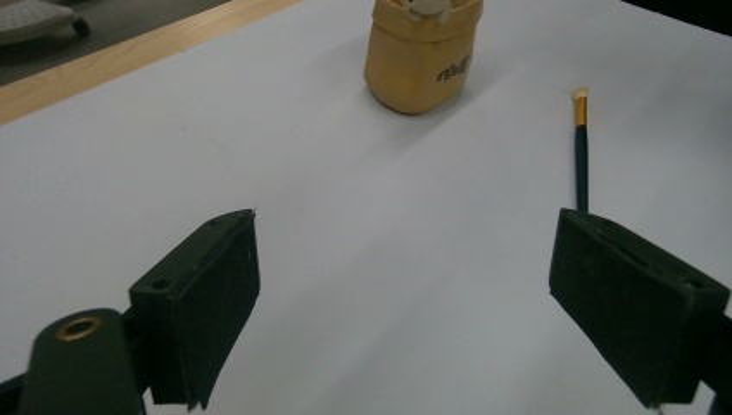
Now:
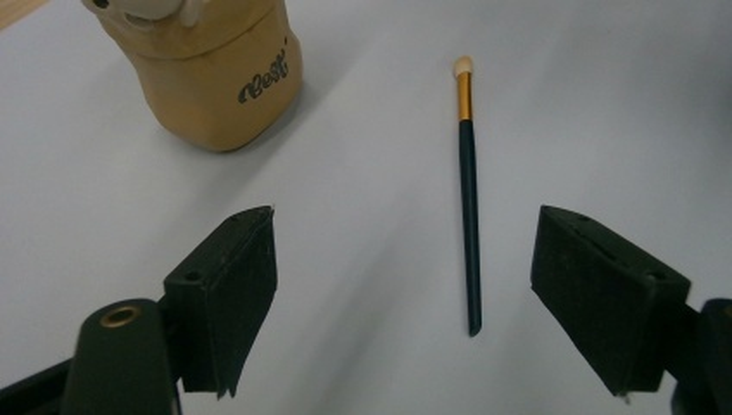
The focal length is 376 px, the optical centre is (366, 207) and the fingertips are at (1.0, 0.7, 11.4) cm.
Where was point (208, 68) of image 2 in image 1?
[433, 51]
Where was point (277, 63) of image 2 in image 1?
[464, 61]
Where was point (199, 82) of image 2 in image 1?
[423, 59]
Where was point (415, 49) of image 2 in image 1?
[545, 77]
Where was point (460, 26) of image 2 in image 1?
[579, 69]
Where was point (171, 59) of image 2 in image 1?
[417, 41]
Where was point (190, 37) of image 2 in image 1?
[435, 30]
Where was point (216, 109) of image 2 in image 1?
[422, 80]
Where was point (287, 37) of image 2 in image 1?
[472, 48]
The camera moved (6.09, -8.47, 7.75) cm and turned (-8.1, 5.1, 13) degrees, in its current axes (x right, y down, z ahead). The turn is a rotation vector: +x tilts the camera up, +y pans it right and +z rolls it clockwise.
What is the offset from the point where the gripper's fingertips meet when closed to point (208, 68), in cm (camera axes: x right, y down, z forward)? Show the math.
Same point in image 1: (433, 51)
Lens distortion: small
Corrected for the turn = (433, 51) rotated by (8.1, -5.1, -13) degrees = (358, -22)
Parallax in x = 358 - 208 = 150 px
Pixels from centre = 358 - 366 = -8 px
Depth = (focal length · move right - pixels from centre · move ahead) / parallax = (376 · 6.09 - (-8) · 7.75) / 150 = (2289.84 - (-62)) / 150 = 2351.84 / 150 = 15.7 cm
Right of the camera = (x - centre x) · depth / focal length = (208 - 366) · 15.7 / 376 = -6.6 cm
Down from the camera = (y - centre y) · depth / focal length = (68 - 207) · 15.7 / 376 = -5.8 cm
From the fingertips = (right, down, depth) - fingertips = (-6.6, -5.8, 15.7) - (1.0, 0.7, 11.4) = (-7.6, -6.5, 4.3) cm
Would closing now pinch that exact spot? no
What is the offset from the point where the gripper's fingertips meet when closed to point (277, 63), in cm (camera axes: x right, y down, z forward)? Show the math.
Same point in image 1: (464, 61)
Lens distortion: small
Corrected for the turn = (464, 61) rotated by (8.1, -5.1, -13) degrees = (392, -17)
Parallax in x = 392 - 277 = 115 px
Pixels from centre = 392 - 366 = 26 px
Depth = (focal length · move right - pixels from centre · move ahead) / parallax = (376 · 6.09 - 26 · 7.75) / 115 = (2289.84 - 201.5) / 115 = 2088.34 / 115 = 18.2 cm
Right of the camera = (x - centre x) · depth / focal length = (277 - 366) · 18.2 / 376 = -4.3 cm
Down from the camera = (y - centre y) · depth / focal length = (63 - 207) · 18.2 / 376 = -7.0 cm
From the fingertips = (right, down, depth) - fingertips = (-4.3, -7.0, 18.2) - (1.0, 0.7, 11.4) = (-5.3, -7.7, 6.8) cm
Would closing now pinch that exact spot? no
